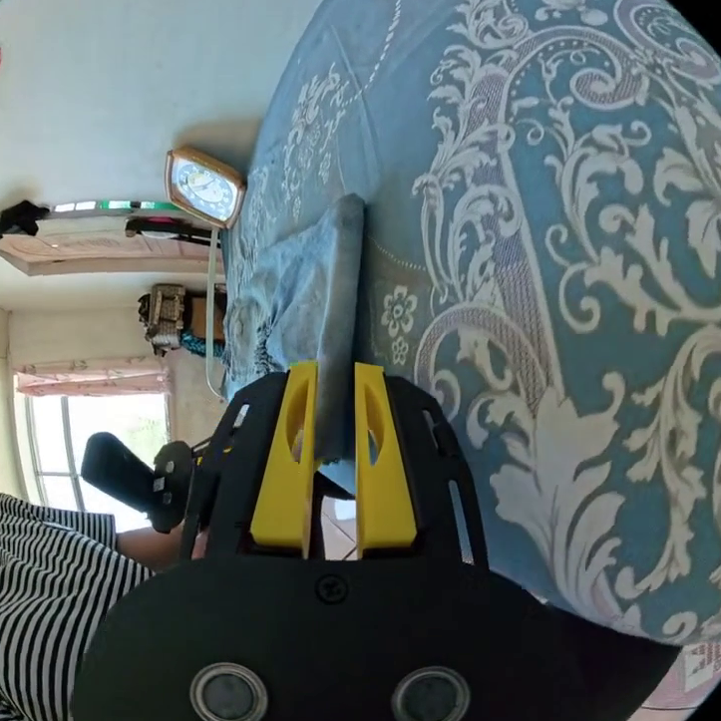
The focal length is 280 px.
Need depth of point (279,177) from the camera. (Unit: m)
0.576 metres.

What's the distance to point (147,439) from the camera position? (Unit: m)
2.932 metres.

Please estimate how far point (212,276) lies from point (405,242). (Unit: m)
1.389 metres.

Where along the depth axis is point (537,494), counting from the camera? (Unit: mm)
118 millimetres.

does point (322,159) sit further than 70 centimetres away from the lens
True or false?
False.

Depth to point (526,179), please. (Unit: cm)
12.6 centimetres.

